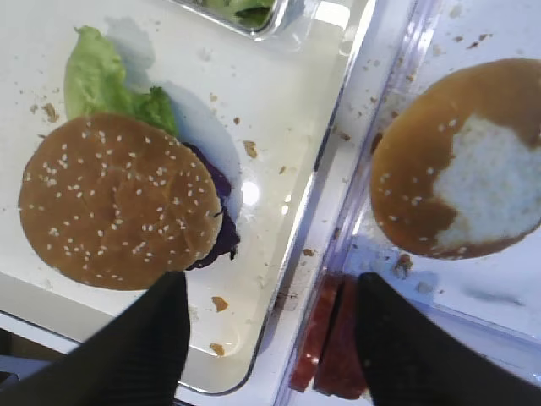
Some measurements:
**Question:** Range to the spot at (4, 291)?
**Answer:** The spot at (4, 291) sits about 284mm away.

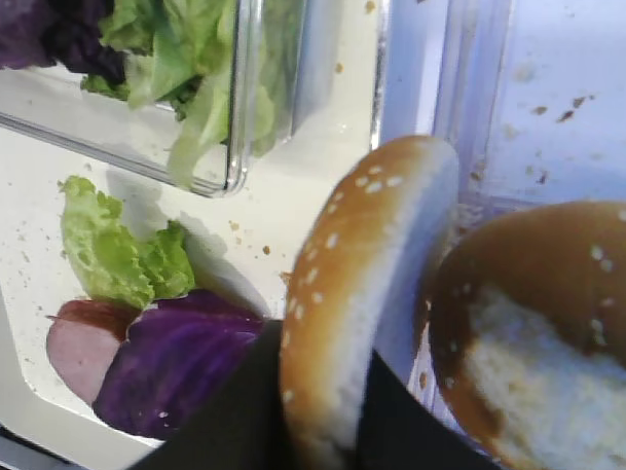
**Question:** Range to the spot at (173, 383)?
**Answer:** The spot at (173, 383) sits about 216mm away.

